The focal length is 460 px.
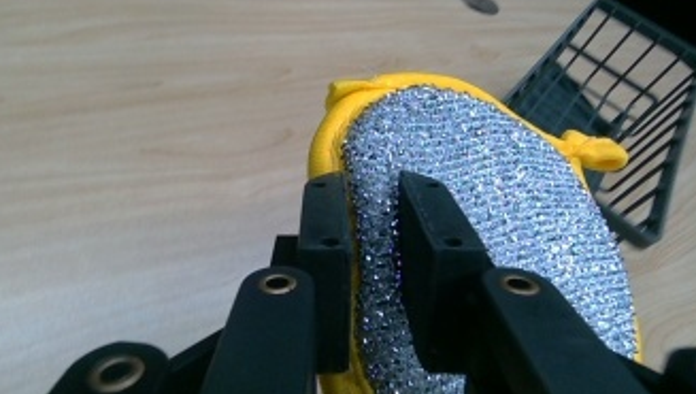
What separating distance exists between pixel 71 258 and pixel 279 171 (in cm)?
12.8

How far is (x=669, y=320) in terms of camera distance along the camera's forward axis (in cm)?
32.4

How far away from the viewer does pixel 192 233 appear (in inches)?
9.94

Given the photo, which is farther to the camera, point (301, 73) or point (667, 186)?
point (301, 73)

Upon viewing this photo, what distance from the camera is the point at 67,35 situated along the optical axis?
1.012ft

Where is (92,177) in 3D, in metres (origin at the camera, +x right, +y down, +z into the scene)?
(-0.144, -0.011, 0.253)

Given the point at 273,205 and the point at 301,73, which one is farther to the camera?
the point at 301,73

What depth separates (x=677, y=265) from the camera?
1.181 feet

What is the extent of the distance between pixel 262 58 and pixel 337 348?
0.31 meters

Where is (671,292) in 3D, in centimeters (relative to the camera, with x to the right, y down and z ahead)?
(23.0, 6.8, 34.0)

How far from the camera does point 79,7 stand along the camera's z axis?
1.076ft

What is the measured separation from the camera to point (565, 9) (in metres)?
0.59

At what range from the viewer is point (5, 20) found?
0.984 feet

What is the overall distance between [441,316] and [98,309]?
19.3 cm

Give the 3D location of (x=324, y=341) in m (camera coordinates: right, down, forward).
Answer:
(-0.004, 0.025, 0.080)

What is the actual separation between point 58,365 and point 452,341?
191mm

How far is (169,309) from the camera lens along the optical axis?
22.5cm

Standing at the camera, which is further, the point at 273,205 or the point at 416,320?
the point at 273,205

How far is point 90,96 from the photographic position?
0.934ft

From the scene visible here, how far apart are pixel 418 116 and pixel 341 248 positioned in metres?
0.06

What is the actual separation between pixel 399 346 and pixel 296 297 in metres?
0.04

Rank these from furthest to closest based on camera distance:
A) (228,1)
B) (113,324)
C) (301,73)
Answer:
(228,1), (301,73), (113,324)

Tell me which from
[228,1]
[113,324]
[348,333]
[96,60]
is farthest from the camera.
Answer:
[228,1]
